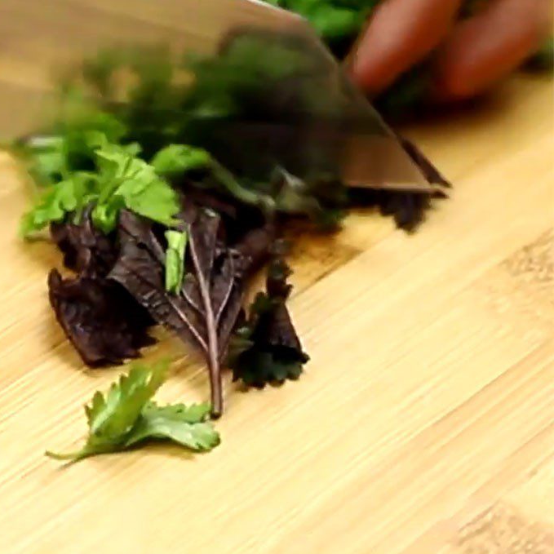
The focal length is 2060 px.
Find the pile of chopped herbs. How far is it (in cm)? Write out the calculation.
Location: (177, 214)
Edge pixels: (121, 50), (223, 406)
Span in pixels = sqrt((223 - 121)^2 + (406 - 50)^2) = 370 px
Real span: about 7.5 cm
Depth = focal length * real span / span in pixels = 2060 * 7.5 / 370 = 41.8 cm
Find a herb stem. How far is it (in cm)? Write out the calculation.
Location: (210, 336)
Edge pixels: (192, 235), (219, 416)
Span in pixels = sqrt((219 - 192)^2 + (416 - 235)^2) = 183 px
Real span: about 3.4 cm
Depth = focal length * real span / span in pixels = 2060 * 3.4 / 183 = 38.3 cm
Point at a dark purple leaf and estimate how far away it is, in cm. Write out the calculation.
Location: (198, 285)
Edge pixels: (128, 212), (221, 409)
Span in pixels = sqrt((221 - 128)^2 + (409 - 212)^2) = 218 px
Real span: about 4.2 cm
Depth = focal length * real span / span in pixels = 2060 * 4.2 / 218 = 39.7 cm
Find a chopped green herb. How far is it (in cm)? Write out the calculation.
Location: (141, 417)
Edge pixels: (46, 453), (208, 412)
Span in pixels = sqrt((208 - 46)^2 + (453 - 412)^2) = 167 px
Real span: about 3.0 cm
Depth = focal length * real span / span in pixels = 2060 * 3.0 / 167 = 37.0 cm
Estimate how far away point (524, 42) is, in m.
0.457
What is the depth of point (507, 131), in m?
0.461
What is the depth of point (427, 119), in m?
0.466
